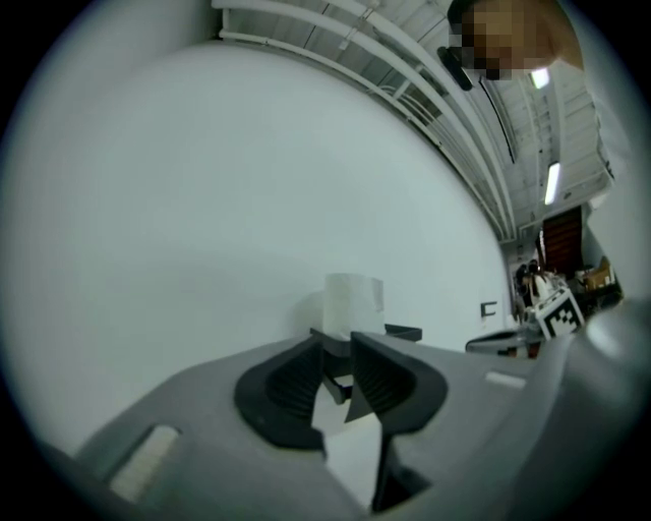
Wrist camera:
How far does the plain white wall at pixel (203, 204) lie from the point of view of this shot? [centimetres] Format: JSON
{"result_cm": 21.4}
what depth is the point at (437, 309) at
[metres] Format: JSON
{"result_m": 0.510}
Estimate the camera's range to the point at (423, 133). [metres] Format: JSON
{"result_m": 1.102}
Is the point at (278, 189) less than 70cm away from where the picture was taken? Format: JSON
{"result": true}
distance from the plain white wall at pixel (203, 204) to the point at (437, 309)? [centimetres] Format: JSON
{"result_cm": 76.5}
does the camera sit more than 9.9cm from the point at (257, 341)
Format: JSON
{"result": true}
